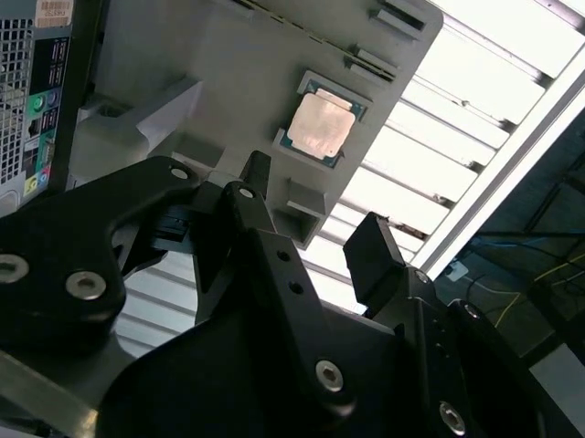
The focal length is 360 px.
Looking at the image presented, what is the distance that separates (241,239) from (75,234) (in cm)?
3.7

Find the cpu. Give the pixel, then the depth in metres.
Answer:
(319, 126), 0.275 metres

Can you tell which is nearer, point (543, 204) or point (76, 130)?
point (76, 130)

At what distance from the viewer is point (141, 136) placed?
165 millimetres

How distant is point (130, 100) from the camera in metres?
0.284

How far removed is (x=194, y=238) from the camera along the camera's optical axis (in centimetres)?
10.5

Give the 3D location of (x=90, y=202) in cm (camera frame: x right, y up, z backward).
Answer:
(-4.4, 0.3, -7.9)

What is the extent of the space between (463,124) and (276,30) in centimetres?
16.6

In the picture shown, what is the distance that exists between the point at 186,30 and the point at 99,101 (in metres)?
0.088

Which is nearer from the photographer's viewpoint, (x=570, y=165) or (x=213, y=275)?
(x=213, y=275)

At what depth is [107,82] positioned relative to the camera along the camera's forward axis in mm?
277

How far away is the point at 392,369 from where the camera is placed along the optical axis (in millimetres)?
80

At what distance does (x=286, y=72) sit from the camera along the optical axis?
0.270m

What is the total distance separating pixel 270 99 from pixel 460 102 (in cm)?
15.1

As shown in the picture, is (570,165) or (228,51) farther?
(570,165)

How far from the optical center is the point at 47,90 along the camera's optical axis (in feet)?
0.829

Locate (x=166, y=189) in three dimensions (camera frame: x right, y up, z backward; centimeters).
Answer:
(-3.3, 0.7, -9.6)

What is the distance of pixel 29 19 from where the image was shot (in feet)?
0.678
